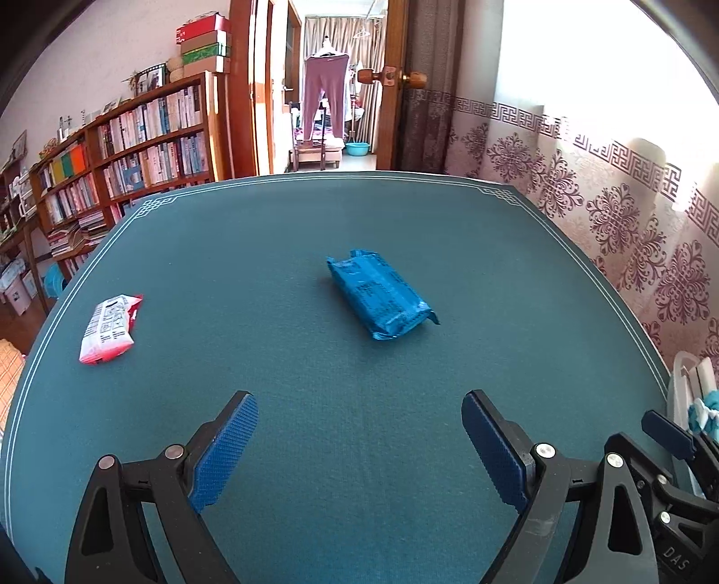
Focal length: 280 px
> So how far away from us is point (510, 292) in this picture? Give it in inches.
9.6
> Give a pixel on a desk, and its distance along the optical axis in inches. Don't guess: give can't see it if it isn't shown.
(279, 225), 11.9 inches
